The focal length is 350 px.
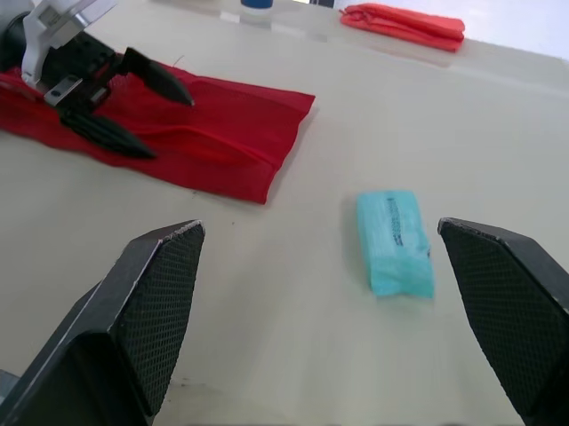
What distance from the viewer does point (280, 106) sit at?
363mm

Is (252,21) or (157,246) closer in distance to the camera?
(157,246)

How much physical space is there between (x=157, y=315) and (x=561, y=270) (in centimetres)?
8.0

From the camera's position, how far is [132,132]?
295 millimetres

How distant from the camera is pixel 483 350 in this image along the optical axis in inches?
3.17

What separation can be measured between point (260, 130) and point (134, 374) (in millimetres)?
286

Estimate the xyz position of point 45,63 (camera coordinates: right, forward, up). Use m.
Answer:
(-0.186, 0.267, 0.115)

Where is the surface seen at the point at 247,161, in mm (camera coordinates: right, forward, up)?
(-31, 290, 42)

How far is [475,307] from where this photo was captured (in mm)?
84

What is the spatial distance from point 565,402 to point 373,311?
15.6 centimetres

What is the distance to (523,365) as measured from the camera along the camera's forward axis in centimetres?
6.7

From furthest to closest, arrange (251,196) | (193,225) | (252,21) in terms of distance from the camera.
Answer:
1. (252,21)
2. (251,196)
3. (193,225)

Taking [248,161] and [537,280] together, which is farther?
[248,161]

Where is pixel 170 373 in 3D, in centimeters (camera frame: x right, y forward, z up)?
(-2.4, 7.3, -3.5)

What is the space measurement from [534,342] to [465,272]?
0.026 meters

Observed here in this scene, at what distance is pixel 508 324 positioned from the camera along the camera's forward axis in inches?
2.81

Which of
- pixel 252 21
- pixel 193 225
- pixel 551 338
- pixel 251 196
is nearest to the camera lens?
pixel 551 338

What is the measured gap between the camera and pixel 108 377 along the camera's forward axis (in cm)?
5.9

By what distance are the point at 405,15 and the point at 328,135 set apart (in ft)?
1.232

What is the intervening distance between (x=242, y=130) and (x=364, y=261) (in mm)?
169

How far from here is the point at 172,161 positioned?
0.286 m

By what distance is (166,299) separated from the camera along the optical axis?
7.3 centimetres

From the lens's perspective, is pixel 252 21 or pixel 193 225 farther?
pixel 252 21
